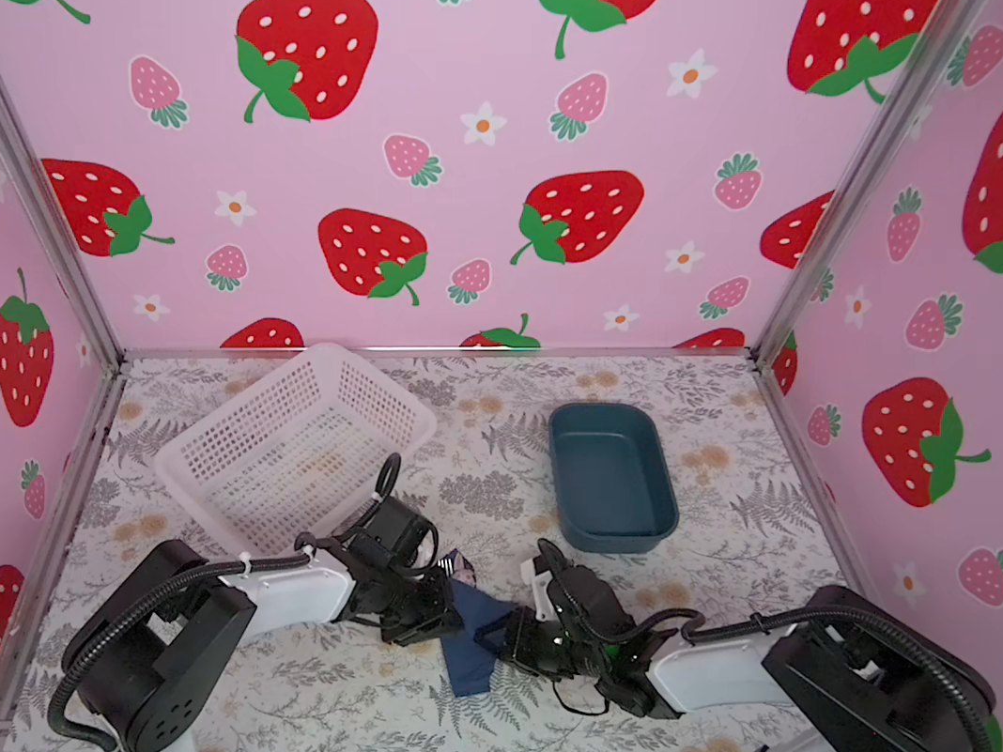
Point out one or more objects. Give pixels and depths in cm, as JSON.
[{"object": "white perforated plastic basket", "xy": [285, 463], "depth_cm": 107.9}, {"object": "teal plastic tray", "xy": [609, 465], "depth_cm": 108.4}]
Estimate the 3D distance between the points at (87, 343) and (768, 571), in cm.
115.6
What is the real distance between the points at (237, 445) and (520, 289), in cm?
54.2
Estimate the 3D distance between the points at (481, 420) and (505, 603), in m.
0.335
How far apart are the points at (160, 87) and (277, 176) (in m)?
0.192
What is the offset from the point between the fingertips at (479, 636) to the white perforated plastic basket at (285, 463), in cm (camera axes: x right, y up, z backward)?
-28.5, 21.6, -18.0
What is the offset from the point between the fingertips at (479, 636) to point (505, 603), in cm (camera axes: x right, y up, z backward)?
3.9, 3.6, -2.9
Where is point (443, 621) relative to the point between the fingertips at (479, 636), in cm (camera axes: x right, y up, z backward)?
-5.1, 4.5, 8.0
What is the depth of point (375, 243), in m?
1.108
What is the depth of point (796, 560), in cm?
98.5
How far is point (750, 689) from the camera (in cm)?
56.5
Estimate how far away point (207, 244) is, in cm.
110.8
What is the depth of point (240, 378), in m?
1.215
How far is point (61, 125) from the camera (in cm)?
95.1
